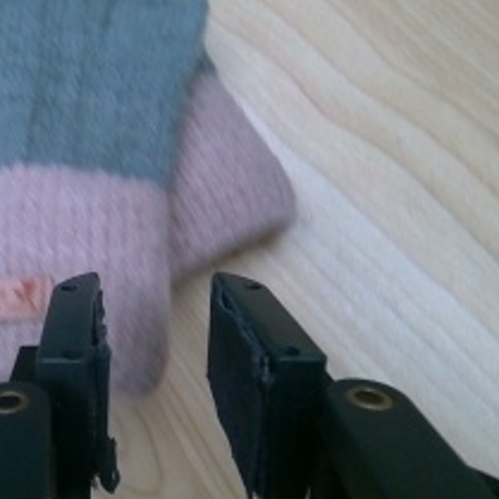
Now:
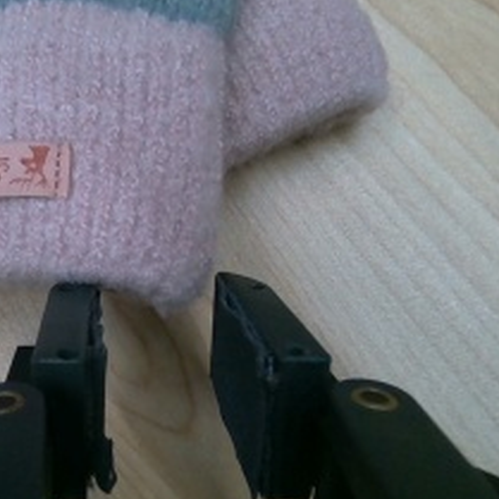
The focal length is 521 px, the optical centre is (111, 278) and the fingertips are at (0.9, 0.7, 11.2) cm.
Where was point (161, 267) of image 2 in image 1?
[125, 370]
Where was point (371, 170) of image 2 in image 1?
[292, 273]
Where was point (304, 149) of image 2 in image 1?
[238, 257]
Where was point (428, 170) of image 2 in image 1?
[336, 271]
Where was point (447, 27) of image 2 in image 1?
[342, 159]
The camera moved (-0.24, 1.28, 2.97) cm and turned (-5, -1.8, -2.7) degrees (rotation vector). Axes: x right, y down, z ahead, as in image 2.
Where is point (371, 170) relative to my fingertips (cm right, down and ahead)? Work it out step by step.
Same point in image 1: (292, 273)
Lens distortion: small
Corrected for the turn = (292, 273) rotated by (5, 1.8, 2.7) degrees = (312, 236)
Shift in y = 236 - 170 = 66 px
Pixels from centre = 236 - 278 = -42 px
Depth = (focal length * move down - pixels from centre * move ahead) / shift = (521 * 1.28 - (-42) * 2.97) / 66 = (666.88 - (-124.74)) / 66 = 791.62 / 66 = 12.0 cm
Right of the camera = (x - centre x) * depth / focal length = (371 - 111) * 12.0 / 521 = 6.0 cm
Down from the camera = (y - centre y) * depth / focal length = (170 - 278) * 12.0 / 521 = -2.5 cm
Offset = (right, down, depth) - fingertips = (6.0, -2.5, 12.0) - (0.9, 0.7, 11.2) = (5.1, -3.2, 0.8) cm
Between the fingers? no
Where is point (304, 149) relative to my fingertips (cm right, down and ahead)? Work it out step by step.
Same point in image 1: (238, 257)
Lens distortion: small
Corrected for the turn = (238, 257) rotated by (5, 1.8, 2.7) degrees = (258, 217)
Shift in y = 217 - 149 = 68 px
Pixels from centre = 217 - 278 = -61 px
Depth = (focal length * move down - pixels from centre * move ahead) / shift = (521 * 1.28 - (-61) * 2.97) / 68 = (666.88 - (-181.17)) / 68 = 848.05 / 68 = 12.5 cm
Right of the camera = (x - centre x) * depth / focal length = (304 - 111) * 12.5 / 521 = 4.6 cm
Down from the camera = (y - centre y) * depth / focal length = (149 - 278) * 12.5 / 521 = -3.1 cm
Offset = (right, down, depth) - fingertips = (4.6, -3.1, 12.5) - (0.9, 0.7, 11.2) = (3.7, -3.8, 1.3) cm
Between the fingers? no
